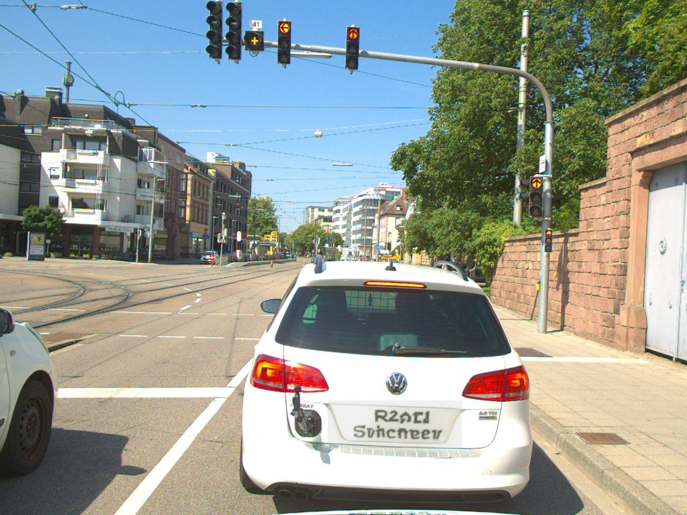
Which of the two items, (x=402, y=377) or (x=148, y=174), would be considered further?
(x=148, y=174)

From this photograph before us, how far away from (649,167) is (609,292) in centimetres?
236

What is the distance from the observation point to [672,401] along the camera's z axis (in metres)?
7.03

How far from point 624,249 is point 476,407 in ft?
29.9

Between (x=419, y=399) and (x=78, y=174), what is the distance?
72.9m

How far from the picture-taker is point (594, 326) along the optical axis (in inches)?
517

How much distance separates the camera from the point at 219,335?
12.4m

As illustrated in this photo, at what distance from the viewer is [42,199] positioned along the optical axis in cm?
7069

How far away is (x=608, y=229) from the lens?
12.5 metres

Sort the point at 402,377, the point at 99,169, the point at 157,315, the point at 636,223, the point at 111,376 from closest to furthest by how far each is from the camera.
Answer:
the point at 402,377, the point at 111,376, the point at 636,223, the point at 157,315, the point at 99,169

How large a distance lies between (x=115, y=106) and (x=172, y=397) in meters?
14.6

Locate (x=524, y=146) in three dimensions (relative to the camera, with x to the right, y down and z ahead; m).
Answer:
(6.10, -3.59, 23.24)

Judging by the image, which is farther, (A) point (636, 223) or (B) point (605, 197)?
(B) point (605, 197)

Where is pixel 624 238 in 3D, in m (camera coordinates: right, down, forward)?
(4.80, -0.30, 11.66)

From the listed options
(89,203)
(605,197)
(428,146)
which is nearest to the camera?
(605,197)

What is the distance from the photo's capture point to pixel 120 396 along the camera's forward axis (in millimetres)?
7259

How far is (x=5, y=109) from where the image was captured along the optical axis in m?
71.4

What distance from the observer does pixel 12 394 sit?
14.3 feet

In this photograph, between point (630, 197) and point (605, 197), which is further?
point (605, 197)

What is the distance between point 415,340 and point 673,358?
27.2 ft

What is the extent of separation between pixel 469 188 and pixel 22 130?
187 ft

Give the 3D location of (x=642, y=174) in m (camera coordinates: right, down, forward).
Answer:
(4.98, -1.31, 11.41)

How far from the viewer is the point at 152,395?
289 inches
